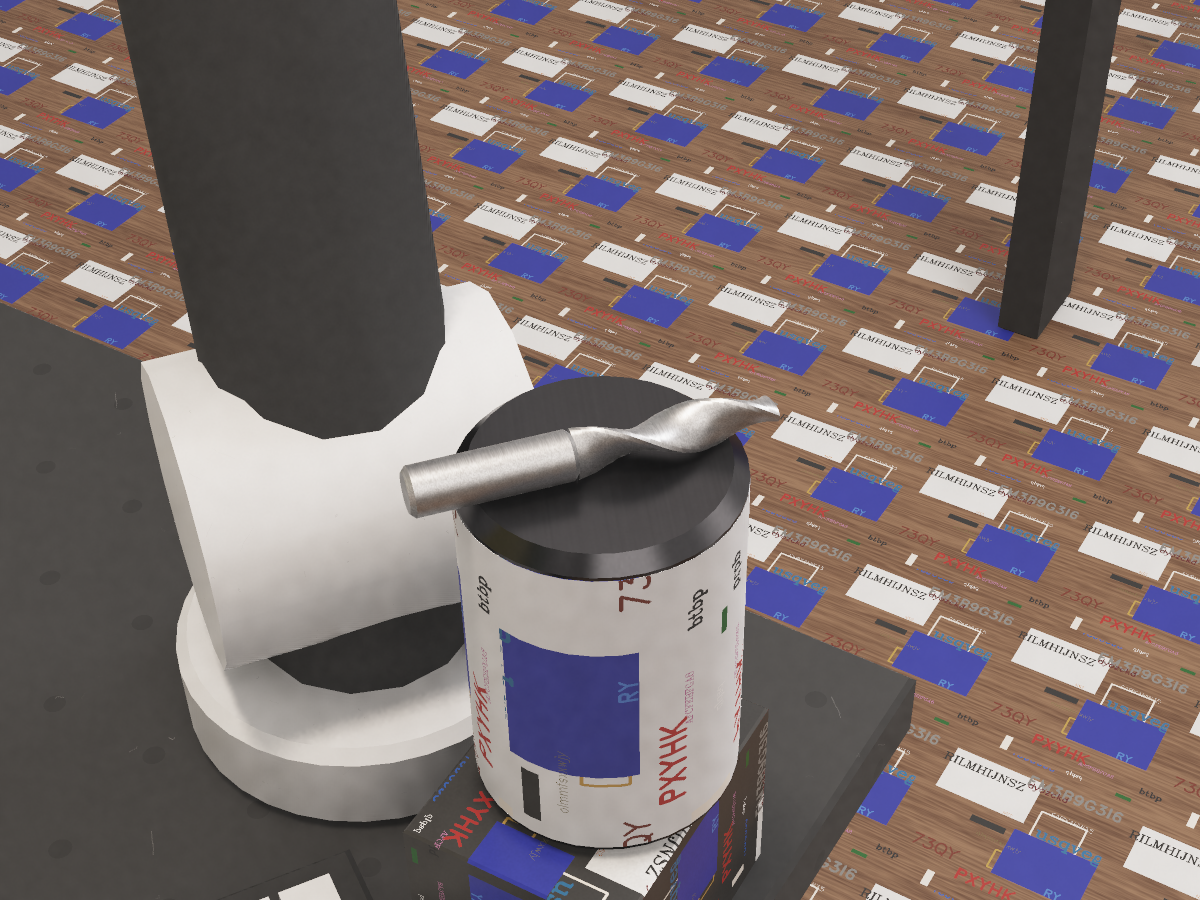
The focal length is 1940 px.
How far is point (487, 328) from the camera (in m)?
0.578
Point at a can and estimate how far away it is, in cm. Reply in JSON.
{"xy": [606, 625], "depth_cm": 46.2}
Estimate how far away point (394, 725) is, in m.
0.603
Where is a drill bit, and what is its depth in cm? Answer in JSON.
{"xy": [571, 454], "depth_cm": 46.2}
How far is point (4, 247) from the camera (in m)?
2.133
